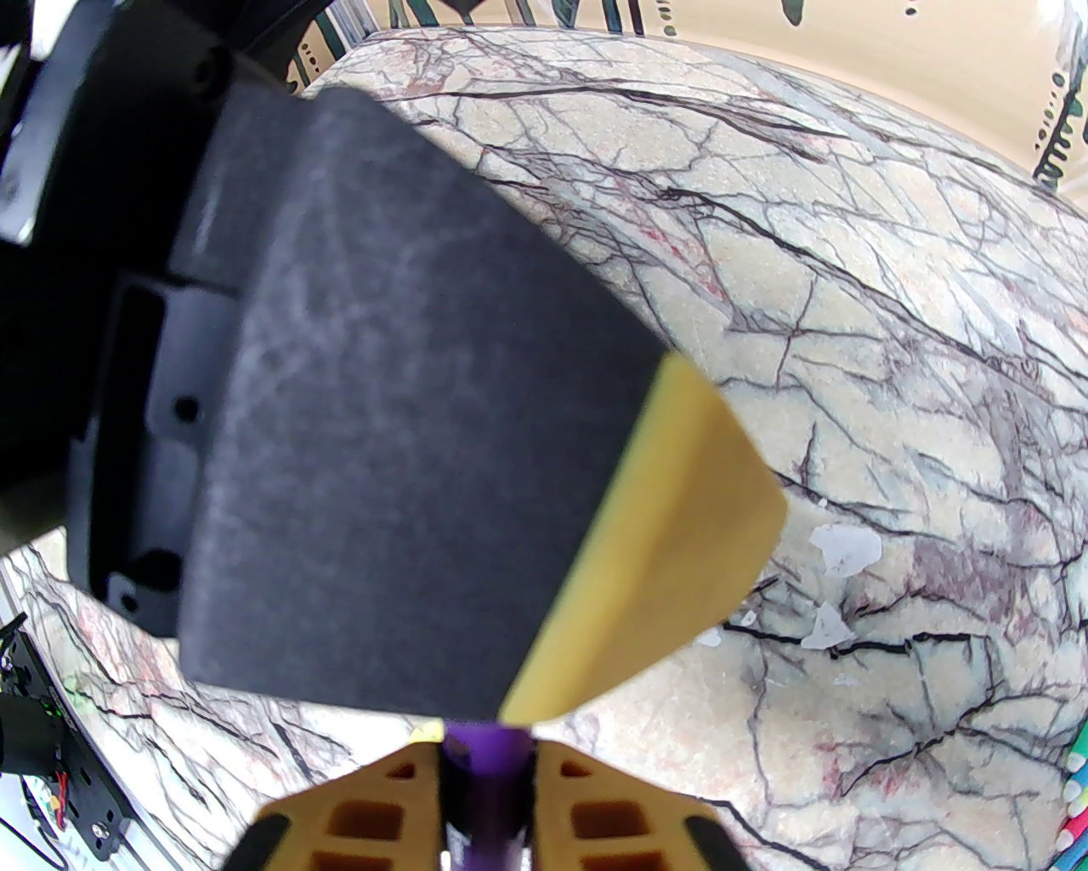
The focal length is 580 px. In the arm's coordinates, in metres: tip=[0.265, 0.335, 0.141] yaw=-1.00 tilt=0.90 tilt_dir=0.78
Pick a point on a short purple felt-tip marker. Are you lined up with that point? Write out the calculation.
Short purple felt-tip marker: at (484, 766)
Where the gripper would land if it went straight down: (503, 724)
Offset right in the picture ≈ 0.001 m
Offset up in the picture ≈ -0.006 m
Picture right, in the arm's axes = (cos(yaw), sin(yaw)) = (cos(-1.00), sin(-1.00)) = (0.540, -0.841)
Picture up, in the arm's axes = (-sin(yaw), cos(yaw)) = (0.841, 0.540)
Move = offset right × picture right + offset up × picture up = 0.001 × (0.540, -0.841) + (-0.006) × (0.841, 0.540) = (-0.005, -0.004) m
Goal = tip + move = (0.265, 0.335) + (-0.005, -0.004) = (0.260, 0.331) m
Length of the move = √((-0.005)² + (-0.004)²) = 0.006 m
Lined up (within 0.02 m)? 0.006 < 0.02, so yes
